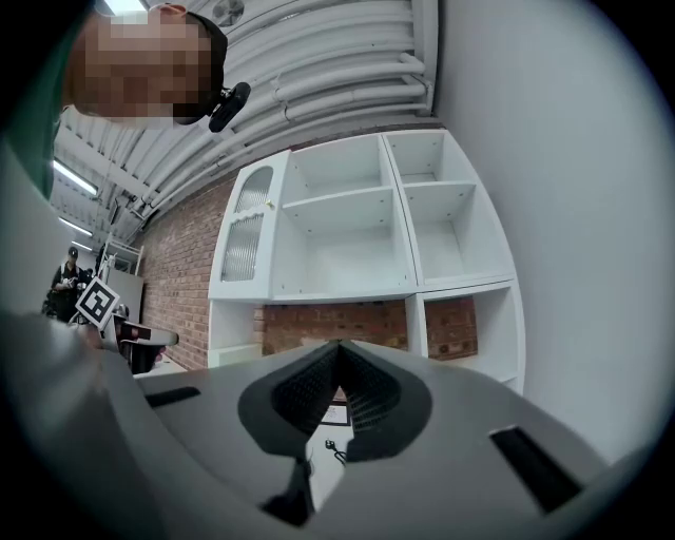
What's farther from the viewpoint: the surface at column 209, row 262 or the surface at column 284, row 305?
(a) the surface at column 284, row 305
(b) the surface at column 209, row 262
b
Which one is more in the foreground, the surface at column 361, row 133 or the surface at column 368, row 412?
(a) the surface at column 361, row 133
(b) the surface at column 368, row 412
b
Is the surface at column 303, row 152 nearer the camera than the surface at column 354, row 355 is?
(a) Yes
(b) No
b
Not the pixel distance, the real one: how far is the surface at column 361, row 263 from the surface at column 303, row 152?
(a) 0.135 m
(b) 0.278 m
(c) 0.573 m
c
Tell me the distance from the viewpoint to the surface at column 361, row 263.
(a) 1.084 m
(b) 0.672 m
b
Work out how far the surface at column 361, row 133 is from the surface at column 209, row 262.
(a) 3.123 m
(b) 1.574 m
b
